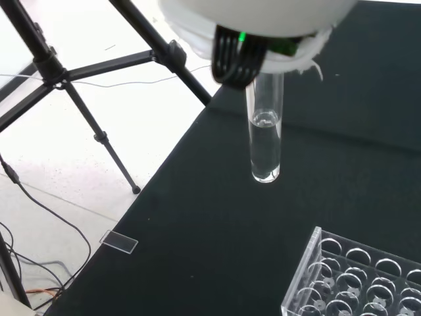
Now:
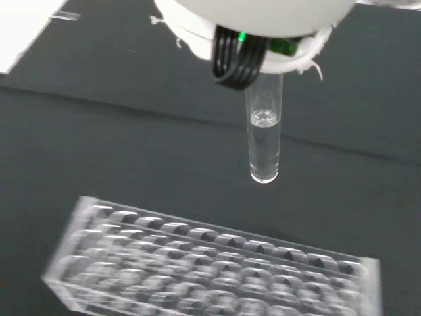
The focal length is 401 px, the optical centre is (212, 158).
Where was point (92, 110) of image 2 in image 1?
[302, 135]
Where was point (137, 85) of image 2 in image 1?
[348, 111]
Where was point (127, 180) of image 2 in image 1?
[345, 212]
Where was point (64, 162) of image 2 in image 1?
[278, 186]
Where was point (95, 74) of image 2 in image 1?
[302, 99]
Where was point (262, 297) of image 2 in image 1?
out of view
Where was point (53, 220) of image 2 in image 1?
[272, 244]
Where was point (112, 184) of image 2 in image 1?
[329, 214]
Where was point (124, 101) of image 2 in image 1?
[335, 128]
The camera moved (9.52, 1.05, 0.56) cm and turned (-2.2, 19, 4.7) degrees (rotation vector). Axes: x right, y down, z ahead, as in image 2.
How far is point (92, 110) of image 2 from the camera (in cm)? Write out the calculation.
Same point in image 1: (302, 135)
Lens distortion: small
Without the rotation = (302, 135) rotated by (2.2, -19, -4.7) degrees = (165, 118)
Shift in x = 165 − 92 = 73 px
Pixels from centre = 165 − 212 = -47 px
Depth = (focal length × move right − pixels from centre × move ahead) ÷ shift = (401 × 9.52 − (-47) × 0.56) ÷ 73 = (3817.52 − (-26.32)) ÷ 73 = 3843.84 ÷ 73 = 52.7 cm
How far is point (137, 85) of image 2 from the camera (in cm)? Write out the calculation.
Same point in image 1: (348, 111)
Lens distortion: small
Without the rotation = (348, 111) rotated by (2.2, -19, -4.7) degrees = (206, 93)
Shift in x = 206 − 137 = 69 px
Pixels from centre = 206 − 212 = -6 px
Depth = (focal length × move right − pixels from centre × move ahead) ÷ shift = (401 × 9.52 − (-6) × 0.56) ÷ 69 = (3817.52 − (-3.36)) ÷ 69 = 3820.88 ÷ 69 = 55.4 cm
